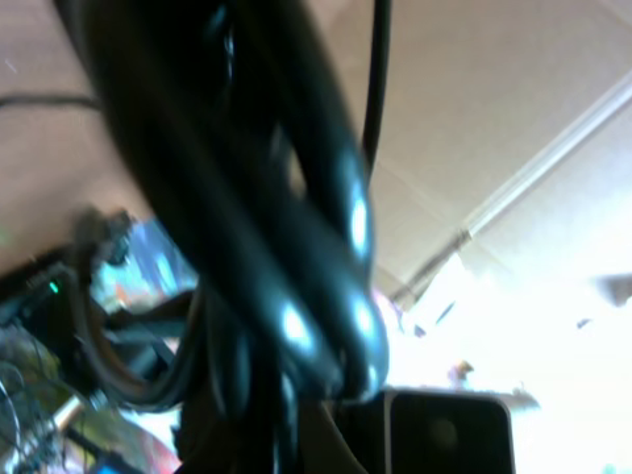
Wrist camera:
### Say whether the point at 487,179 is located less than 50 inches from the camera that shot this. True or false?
true

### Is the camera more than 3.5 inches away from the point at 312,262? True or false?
false

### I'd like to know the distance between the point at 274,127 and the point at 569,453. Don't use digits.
forty-seven inches

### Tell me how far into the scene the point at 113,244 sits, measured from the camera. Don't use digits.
twenty inches

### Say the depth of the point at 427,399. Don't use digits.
five inches

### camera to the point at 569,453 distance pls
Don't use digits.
thirty-nine inches

